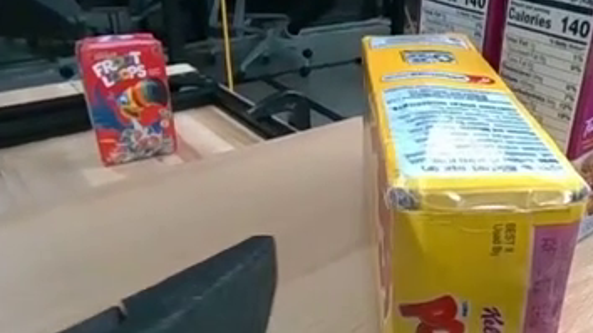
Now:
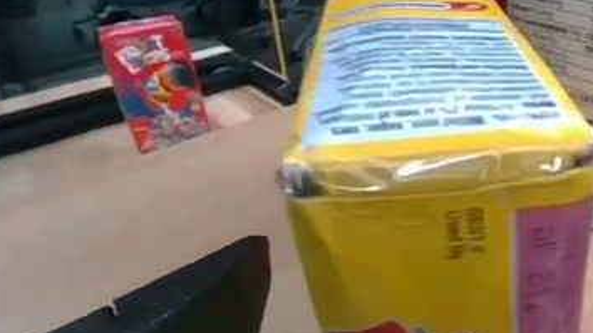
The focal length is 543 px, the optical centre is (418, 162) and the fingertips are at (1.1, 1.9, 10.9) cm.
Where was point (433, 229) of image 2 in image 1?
[484, 235]
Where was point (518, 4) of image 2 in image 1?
[507, 75]
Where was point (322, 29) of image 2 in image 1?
[375, 86]
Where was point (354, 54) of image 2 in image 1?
[414, 113]
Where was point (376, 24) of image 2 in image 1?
[421, 89]
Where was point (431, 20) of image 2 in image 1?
[460, 91]
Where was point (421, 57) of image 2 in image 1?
[463, 120]
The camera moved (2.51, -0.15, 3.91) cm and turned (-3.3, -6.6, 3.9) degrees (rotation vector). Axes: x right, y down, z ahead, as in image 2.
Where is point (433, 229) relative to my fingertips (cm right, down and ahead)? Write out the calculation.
Same point in image 1: (484, 235)
Lens distortion: small
With the camera's turn undone = (484, 235) rotated by (3.3, 6.6, -3.9) degrees = (552, 198)
Parallax in x = 552 - 433 = 119 px
Pixels from centre = 552 - 418 = 134 px
Depth = (focal length · move right - pixels from centre · move ahead) / parallax = (543 · 2.51 - 134 · 3.91) / 119 = (1362.93 - 523.94) / 119 = 838.99 / 119 = 7.1 cm
Right of the camera = (x - centre x) · depth / focal length = (433 - 418) · 7.1 / 543 = 0.2 cm
Down from the camera = (y - centre y) · depth / focal length = (229 - 162) · 7.1 / 543 = 0.9 cm
Offset = (right, down, depth) - fingertips = (0.2, 0.9, 7.1) - (1.1, 1.9, 10.9) = (-0.9, -1.0, -3.8) cm
Between the fingers? no
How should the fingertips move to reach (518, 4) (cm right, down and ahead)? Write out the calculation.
Same point in image 1: (507, 75)
Lens distortion: small
With the camera's turn undone = (507, 75) rotated by (3.3, 6.6, -3.9) degrees = (567, 32)
Parallax in x = 567 - 518 = 49 px
Pixels from centre = 567 - 418 = 149 px
Depth = (focal length · move right - pixels from centre · move ahead) / parallax = (543 · 2.51 - 149 · 3.91) / 49 = (1362.93 - 582.59) / 49 = 780.34 / 49 = 15.9 cm
Right of the camera = (x - centre x) · depth / focal length = (518 - 418) · 15.9 / 543 = 2.9 cm
Down from the camera = (y - centre y) · depth / focal length = (4 - 162) · 15.9 / 543 = -4.6 cm
Offset = (right, down, depth) - fingertips = (2.9, -4.6, 15.9) - (1.1, 1.9, 10.9) = (1.8, -6.5, 5.0) cm
Between the fingers? no
